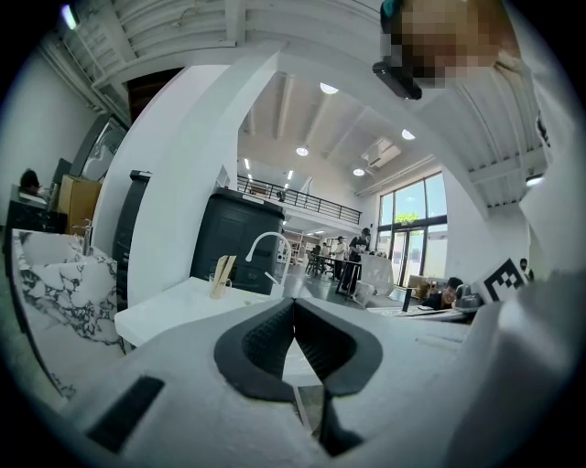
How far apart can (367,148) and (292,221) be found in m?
4.519

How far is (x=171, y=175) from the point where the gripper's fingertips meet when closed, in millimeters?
654

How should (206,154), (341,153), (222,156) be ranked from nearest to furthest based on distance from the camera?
1. (206,154)
2. (222,156)
3. (341,153)

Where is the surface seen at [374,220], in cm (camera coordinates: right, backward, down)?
(391.8, -609.4, -48.7)

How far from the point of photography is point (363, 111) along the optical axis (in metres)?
3.429

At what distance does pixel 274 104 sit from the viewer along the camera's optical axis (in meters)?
4.050

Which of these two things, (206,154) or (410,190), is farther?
(410,190)

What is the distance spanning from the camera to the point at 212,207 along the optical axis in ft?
2.485

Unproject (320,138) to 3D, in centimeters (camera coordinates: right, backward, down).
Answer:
(117.4, -520.8, -394.4)

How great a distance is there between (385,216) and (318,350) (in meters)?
7.193

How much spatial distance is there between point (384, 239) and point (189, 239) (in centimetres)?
683.3

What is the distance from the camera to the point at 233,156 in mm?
2730

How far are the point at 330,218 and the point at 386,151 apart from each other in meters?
3.793

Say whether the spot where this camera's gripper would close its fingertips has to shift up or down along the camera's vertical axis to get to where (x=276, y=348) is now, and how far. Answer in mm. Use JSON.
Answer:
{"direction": "down", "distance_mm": 24}

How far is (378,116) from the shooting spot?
3421 mm

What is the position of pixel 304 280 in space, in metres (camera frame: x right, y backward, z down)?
(0.308, -3.706, 1.372)

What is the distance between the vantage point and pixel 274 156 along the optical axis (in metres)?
5.730

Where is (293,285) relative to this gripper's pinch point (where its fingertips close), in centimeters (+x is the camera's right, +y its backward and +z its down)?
(-0.5, -289.4, 118.9)

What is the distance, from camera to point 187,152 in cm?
46.6

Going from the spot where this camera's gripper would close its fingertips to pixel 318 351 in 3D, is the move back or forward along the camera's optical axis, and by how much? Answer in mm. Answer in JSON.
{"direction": "back", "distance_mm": 40}

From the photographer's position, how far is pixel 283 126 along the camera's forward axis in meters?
5.068

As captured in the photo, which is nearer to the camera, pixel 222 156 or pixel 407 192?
pixel 222 156

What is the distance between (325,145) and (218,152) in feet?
20.312

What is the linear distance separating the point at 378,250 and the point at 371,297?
5.540m

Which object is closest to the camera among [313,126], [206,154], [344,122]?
[206,154]

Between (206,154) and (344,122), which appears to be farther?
(344,122)

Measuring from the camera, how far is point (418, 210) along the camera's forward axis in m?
4.187
